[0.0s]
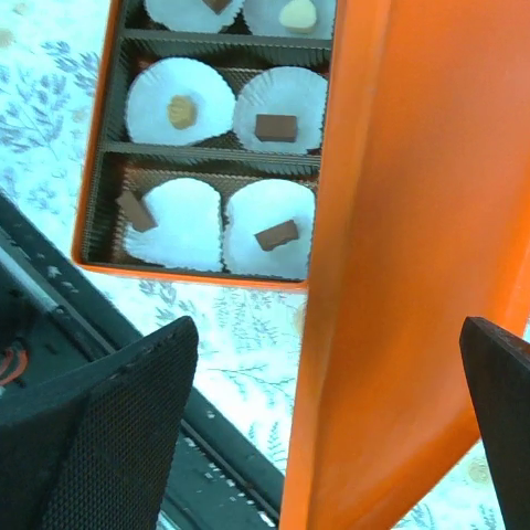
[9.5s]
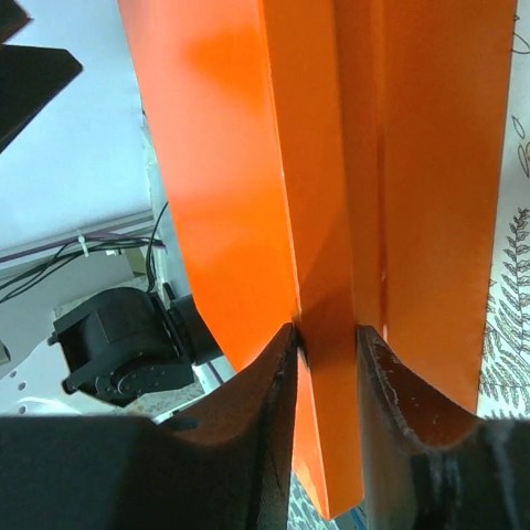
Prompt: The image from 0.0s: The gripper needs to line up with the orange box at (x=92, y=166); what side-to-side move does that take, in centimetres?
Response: For the orange box at (x=92, y=166): 20.1 cm left.

